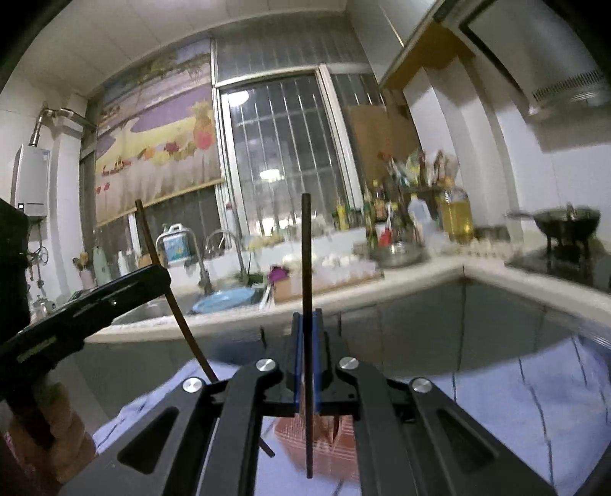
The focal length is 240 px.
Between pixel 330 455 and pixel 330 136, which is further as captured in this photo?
pixel 330 136

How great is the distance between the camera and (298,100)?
1.340 meters

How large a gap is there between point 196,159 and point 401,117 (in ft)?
4.327

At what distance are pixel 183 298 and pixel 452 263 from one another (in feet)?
4.017

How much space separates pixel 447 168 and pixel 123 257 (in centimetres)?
198.9

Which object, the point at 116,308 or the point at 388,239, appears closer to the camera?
the point at 116,308

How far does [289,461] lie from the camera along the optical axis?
27.2 cm

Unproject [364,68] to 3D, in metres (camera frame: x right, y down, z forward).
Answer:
(0.398, -1.351, 1.208)

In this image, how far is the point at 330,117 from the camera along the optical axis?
4.050 feet

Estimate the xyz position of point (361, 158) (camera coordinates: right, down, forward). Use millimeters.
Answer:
(314, -594, 1256)

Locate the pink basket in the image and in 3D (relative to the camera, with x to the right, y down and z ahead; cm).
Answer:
(325,450), at (2.0, 22.1, 20.6)

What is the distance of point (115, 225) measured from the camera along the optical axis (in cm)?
117.1

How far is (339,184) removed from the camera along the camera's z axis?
4.632ft

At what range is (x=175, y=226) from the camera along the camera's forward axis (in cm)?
119.6

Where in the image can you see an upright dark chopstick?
(306, 267)

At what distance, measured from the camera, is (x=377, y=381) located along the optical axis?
0.070m

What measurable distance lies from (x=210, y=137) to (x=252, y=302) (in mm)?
1028

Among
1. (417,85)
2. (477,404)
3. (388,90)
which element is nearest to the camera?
(477,404)

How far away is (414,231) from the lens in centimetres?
103.5

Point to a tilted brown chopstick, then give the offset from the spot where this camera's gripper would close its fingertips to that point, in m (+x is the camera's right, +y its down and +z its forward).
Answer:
(172,301), offset (-0.083, -0.011, -0.005)
